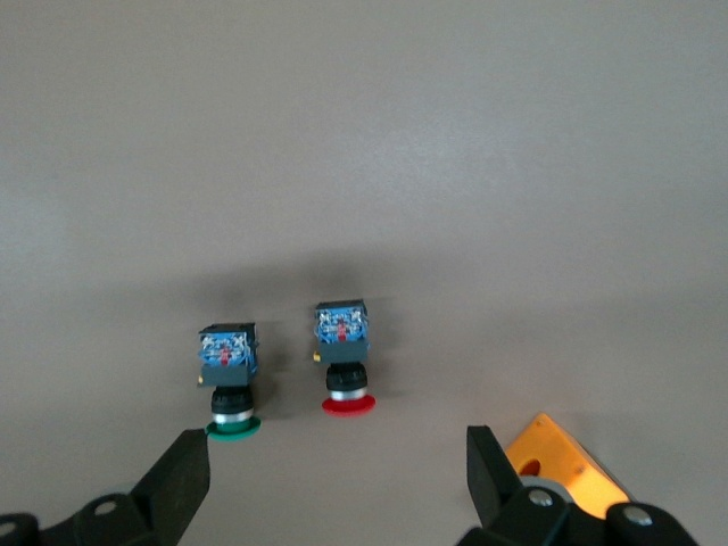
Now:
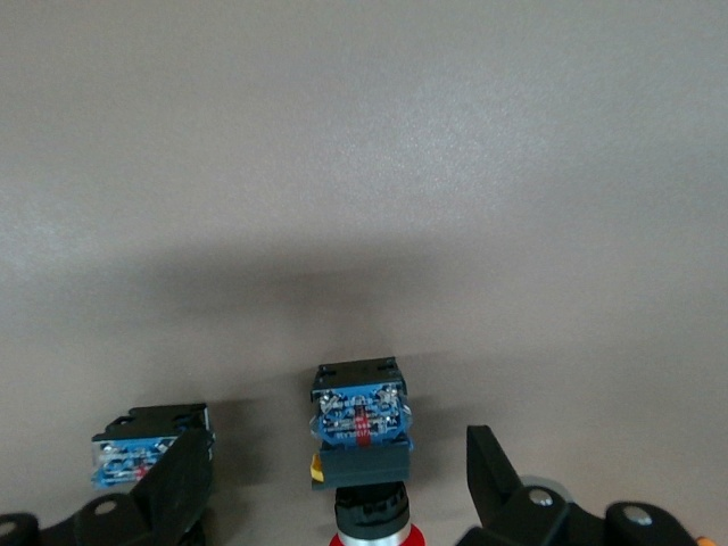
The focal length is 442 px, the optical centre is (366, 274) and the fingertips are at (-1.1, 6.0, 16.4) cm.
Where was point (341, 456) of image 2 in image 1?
[330, 347]
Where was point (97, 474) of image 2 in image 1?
[200, 352]
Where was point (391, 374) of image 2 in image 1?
[359, 304]
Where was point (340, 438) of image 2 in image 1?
[330, 336]
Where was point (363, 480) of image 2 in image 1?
[341, 360]
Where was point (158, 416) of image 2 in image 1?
[230, 325]
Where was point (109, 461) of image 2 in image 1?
[207, 345]
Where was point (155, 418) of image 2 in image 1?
[228, 326]
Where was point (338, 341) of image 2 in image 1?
[331, 290]
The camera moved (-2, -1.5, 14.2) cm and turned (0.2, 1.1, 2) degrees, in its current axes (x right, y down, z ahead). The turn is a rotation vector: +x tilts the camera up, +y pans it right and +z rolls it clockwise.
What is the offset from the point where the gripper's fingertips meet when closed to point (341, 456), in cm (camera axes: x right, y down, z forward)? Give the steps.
Match in image 1: (330, 347)
Lens distortion: small
Corrected for the turn = (330, 347) rotated by (-0.2, -1.1, -2) degrees = (324, 350)
Parallax in y = 350 − 456 = -106 px
Pixels from centre = 350 − 274 = 76 px
Depth = (focal length × move down − pixels from centre × move ahead) / parallax = (442 × (-1.5) − 76 × 14.2) / (-106) = (-663 − 1079.2) / (-106) = -1742.2 / (-106) = 16.4 cm
Right of the camera = (x − centre x) × depth / focal length = (341 − 366) × 16.4 / 442 = -0.9 cm
Down from the camera = (y − centre y) × depth / focal length = (456 − 274) × 16.4 / 442 = 6.8 cm
Offset = (right, down, depth) − fingertips = (-0.9, 6.8, 16.4) − (-1.1, 6.0, 16.4) = (0.2, 0.8, 0.0) cm
Between the fingers? yes
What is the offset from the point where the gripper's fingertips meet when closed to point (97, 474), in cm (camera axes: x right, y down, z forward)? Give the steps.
Match in image 1: (200, 352)
Lens distortion: small
Corrected for the turn = (200, 352) rotated by (-0.2, -1.1, -2) degrees = (193, 360)
Parallax in y = 360 − 474 = -114 px
Pixels from centre = 360 − 274 = 86 px
Depth = (focal length × move down − pixels from centre × move ahead) / parallax = (442 × (-1.5) − 86 × 14.2) / (-114) = (-663 − 1221.2) / (-114) = -1884.2 / (-114) = 16.5 cm
Right of the camera ≈ -10.2 cm
Down from the camera ≈ 7.6 cm
Offset = (right, down, depth) − fingertips = (-10.2, 7.6, 16.5) − (-1.1, 6.0, 16.4) = (-9.1, 1.6, 0.1) cm
Between the fingers? no
